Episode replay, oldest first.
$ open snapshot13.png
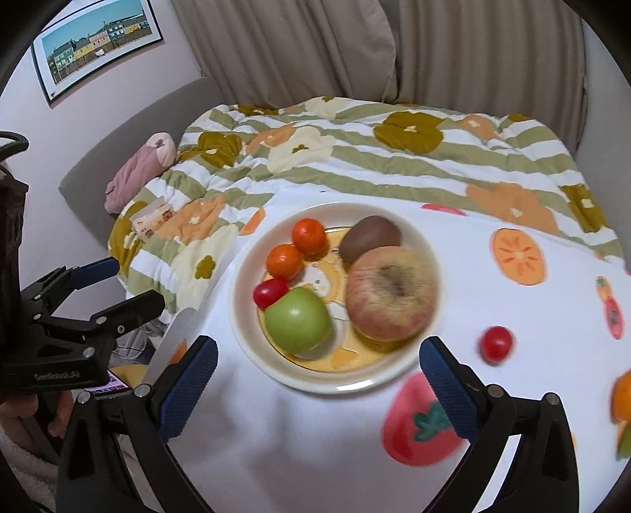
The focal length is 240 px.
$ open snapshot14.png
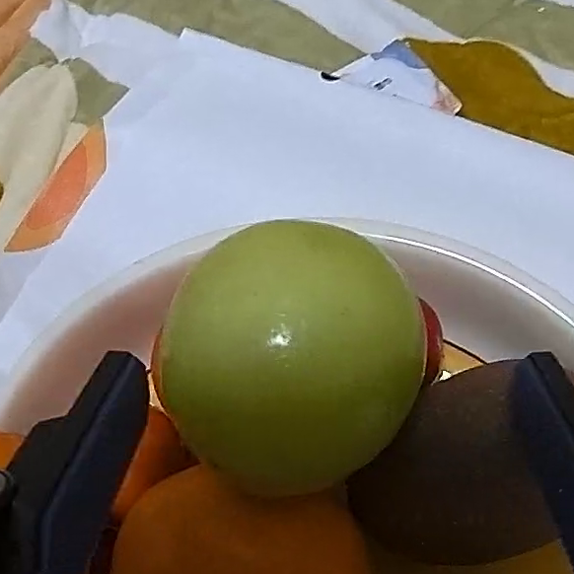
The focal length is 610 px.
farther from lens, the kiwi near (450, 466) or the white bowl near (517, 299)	The white bowl.
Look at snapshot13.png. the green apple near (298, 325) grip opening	0.048 m.
